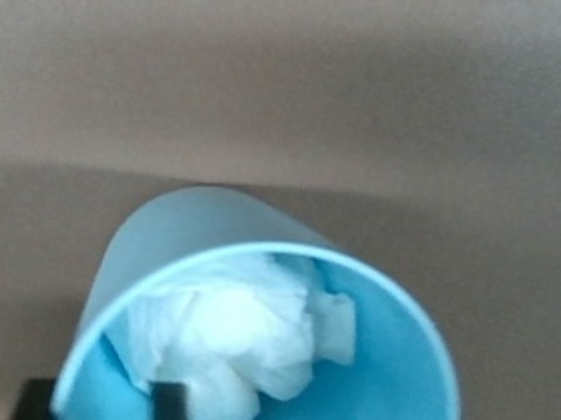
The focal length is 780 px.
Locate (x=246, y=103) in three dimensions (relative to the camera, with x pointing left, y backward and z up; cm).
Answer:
(1.0, -21.3, 2.9)

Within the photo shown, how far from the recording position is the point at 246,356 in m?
0.192

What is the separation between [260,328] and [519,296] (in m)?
0.089

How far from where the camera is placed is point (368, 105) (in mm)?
219

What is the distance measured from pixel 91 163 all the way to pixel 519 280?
0.127 meters

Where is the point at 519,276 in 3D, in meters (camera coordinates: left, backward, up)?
(-0.067, -0.239, -0.019)

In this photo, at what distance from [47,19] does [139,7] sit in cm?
2.5

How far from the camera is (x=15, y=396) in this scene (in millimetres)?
227

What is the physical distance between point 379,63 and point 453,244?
2.23 inches

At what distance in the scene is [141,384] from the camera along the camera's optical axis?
0.637 feet

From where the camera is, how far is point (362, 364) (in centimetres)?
18.4

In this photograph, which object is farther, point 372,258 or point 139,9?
point 372,258

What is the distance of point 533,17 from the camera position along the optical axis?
0.717 ft

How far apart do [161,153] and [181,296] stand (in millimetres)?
45

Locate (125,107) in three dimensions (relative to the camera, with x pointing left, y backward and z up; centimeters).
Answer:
(4.2, -20.9, 2.8)

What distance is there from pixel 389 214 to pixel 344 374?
0.185 ft

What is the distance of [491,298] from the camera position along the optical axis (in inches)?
9.43

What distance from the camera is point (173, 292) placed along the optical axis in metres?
0.189

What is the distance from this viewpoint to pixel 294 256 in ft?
0.643

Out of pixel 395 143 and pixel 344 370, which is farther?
pixel 395 143
